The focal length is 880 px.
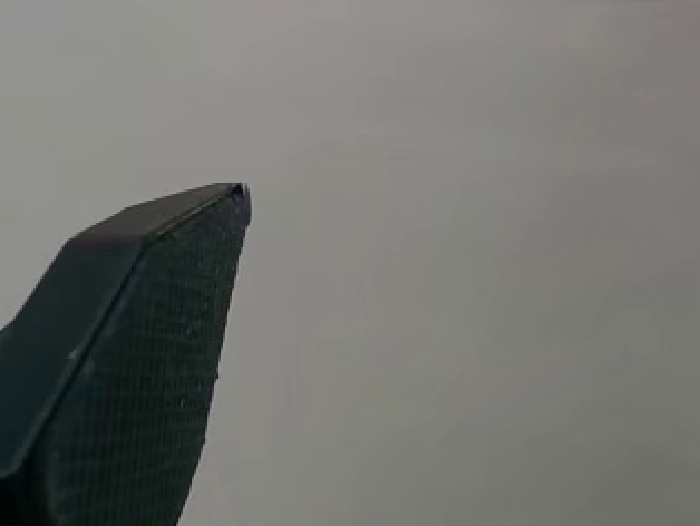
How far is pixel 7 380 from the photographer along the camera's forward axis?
0.067 m

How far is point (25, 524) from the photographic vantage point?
0.208 ft

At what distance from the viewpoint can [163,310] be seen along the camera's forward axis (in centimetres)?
8.0

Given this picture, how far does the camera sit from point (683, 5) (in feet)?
0.760

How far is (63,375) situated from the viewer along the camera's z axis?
0.217 ft
